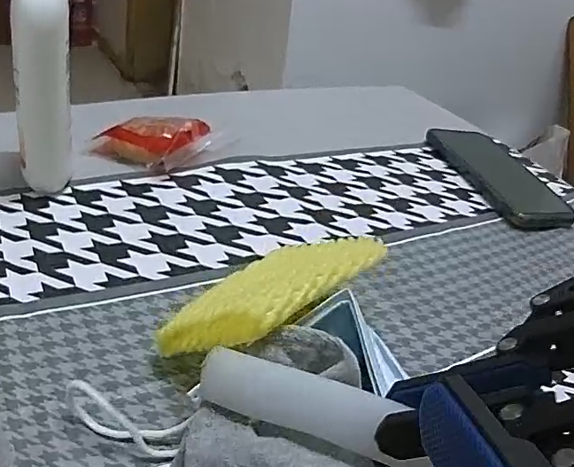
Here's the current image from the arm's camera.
Q1. Would you say the pump bottle at (40,58) lies more than 20 centimeters from where the camera is? (yes/no)
A1. yes

Q2. Farther one, the spot at pixel (288,64) or the spot at pixel (310,416)?
A2. It's the spot at pixel (288,64).

Q3. whats closer to the camera the spot at pixel (93,240) or the spot at pixel (190,71)
A3. The spot at pixel (93,240).

Q4. Quick sanity check: the spot at pixel (116,461) more than 50 centimeters out from the camera? (yes/no)
A4. no

